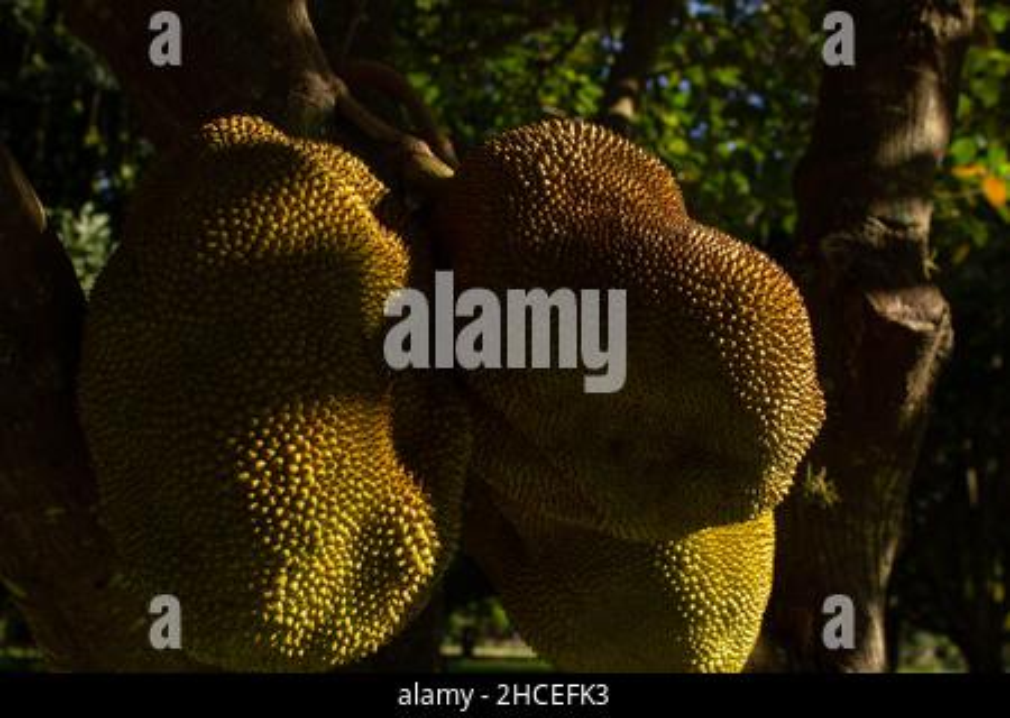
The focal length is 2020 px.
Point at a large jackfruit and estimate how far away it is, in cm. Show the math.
Pixel: (265, 404)
Opposite edges: (221, 122), (310, 669)
Size in the image = √((310 - 221)² + (669 - 122)²) = 554 px
Real size ≈ 44.0 cm
Depth = focal length · real size / size in the image = 2020 · 44.0 / 554 = 160.4 cm
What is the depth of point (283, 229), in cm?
163.4
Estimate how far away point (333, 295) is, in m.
1.625
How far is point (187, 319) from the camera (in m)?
1.591
